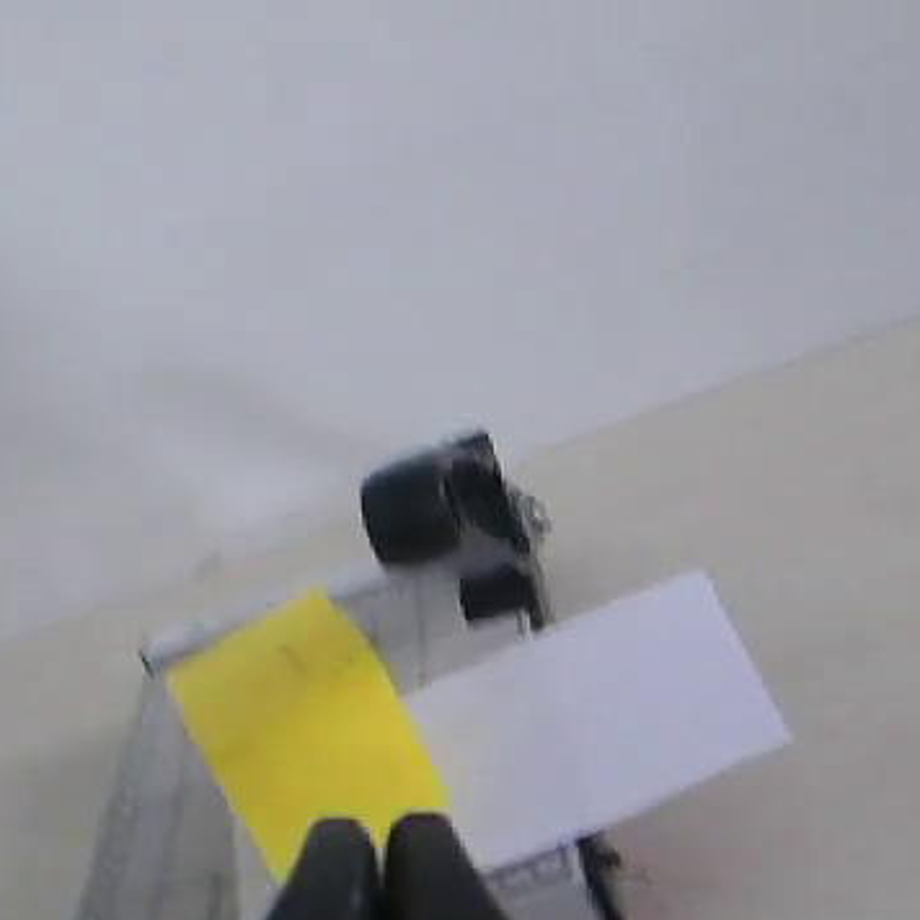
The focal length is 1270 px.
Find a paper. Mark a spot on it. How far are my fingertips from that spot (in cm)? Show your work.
Where the fingertips would meet: pixel (380, 905), depth ≈ 12.0 cm
Paper: pixel (295, 711), depth ≈ 38.2 cm
Forward = object depth - fingertip depth = 38.2 - 12.0 = 26.2 cm
Right of the fingertips ≈ -2.7 cm
Down from the fingertips ≈ 1.1 cm
Distance = √(forward² + right² + down²) = √(26.2² + (-2.7)² + 1.1²) = 26.4 cm
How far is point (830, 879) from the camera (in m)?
0.373
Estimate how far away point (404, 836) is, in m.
0.111
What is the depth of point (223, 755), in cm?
37.8
